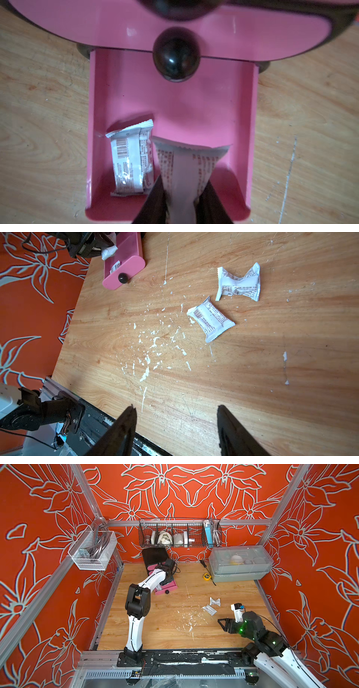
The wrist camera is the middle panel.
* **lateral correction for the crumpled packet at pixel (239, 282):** Right
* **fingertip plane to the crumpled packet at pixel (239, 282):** 162 millimeters
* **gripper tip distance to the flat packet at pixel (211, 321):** 165 millimeters
